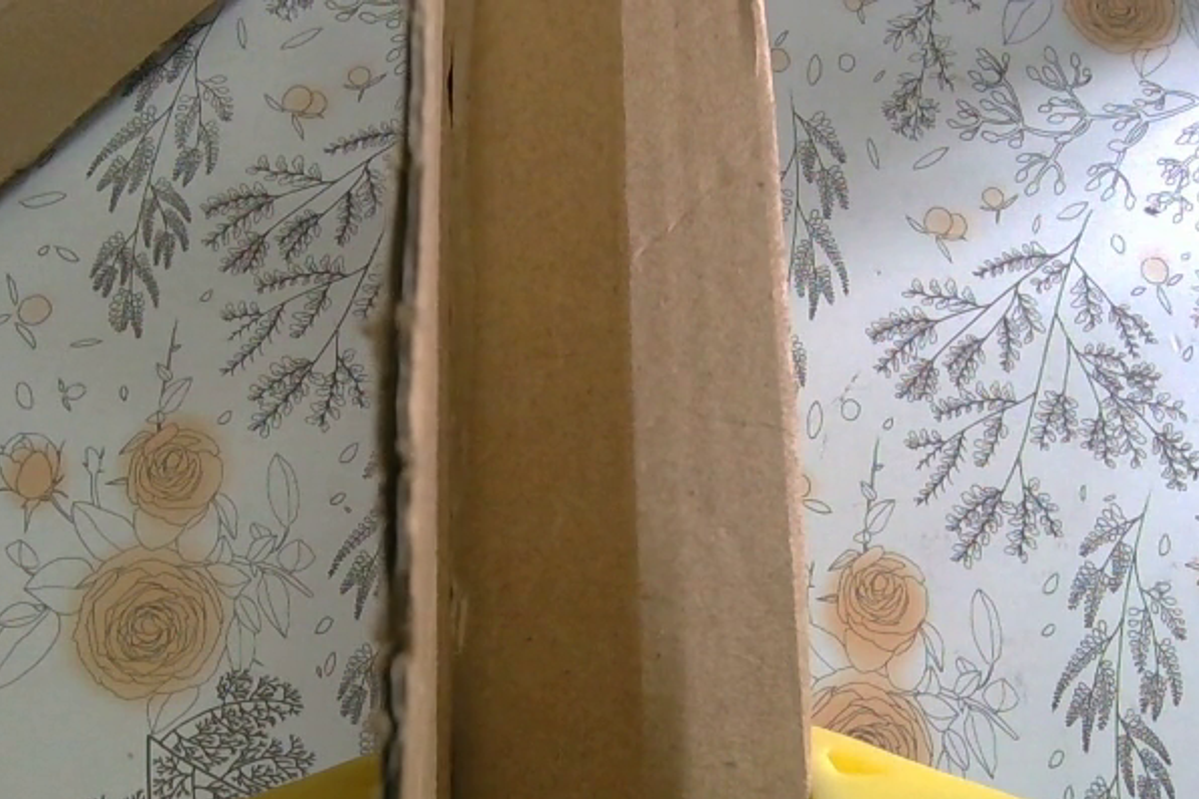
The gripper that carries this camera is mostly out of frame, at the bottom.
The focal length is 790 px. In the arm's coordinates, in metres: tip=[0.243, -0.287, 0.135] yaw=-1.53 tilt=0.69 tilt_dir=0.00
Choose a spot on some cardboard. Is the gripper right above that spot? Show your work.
Cardboard: at (35, 61)
Going straight down, the gripper lands at: (617, 771)
Error right in the picture ~ -0.164 m
Error up in the picture ~ 0.190 m
Picture right, in the arm's axes = (cos(yaw), sin(yaw)) = (cos(-1.53), sin(-1.53)) = (0.041, -0.999)
Picture up, in the arm's axes = (-sin(yaw), cos(yaw)) = (0.999, 0.041)
Move = error right * picture right + error up * picture up = -0.164 * (0.041, -0.999) + 0.190 * (0.999, 0.041) = (0.183, 0.172) m
Target = tip + move = (0.243, -0.287) + (0.183, 0.172) = (0.426, -0.115) m
Length of the move = sqrt(0.183**2 + 0.172**2) = 0.251 m
Lined up (within 0.02 m)? 0.251 >= 0.02, so no
